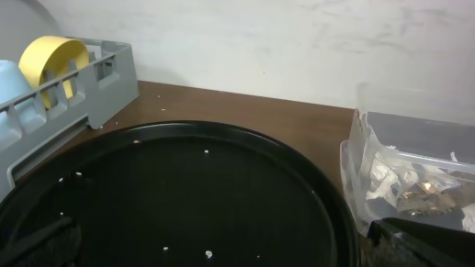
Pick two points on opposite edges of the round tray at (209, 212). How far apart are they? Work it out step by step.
Actual size ~ 36.4 cm
Edge pixels: (0, 205), (344, 205)
Apparent size = 344 - 0 = 344 px
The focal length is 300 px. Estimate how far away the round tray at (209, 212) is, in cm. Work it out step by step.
Distance = focal length * actual size / apparent size = 300 * 36.4 / 344 = 31.7 cm
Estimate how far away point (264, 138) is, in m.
0.432
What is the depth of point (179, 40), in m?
0.620
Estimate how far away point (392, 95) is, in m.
0.478
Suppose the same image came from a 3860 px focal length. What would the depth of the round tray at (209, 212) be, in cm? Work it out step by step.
Distance = focal length * actual size / apparent size = 3860 * 36.4 / 344 = 408.4 cm
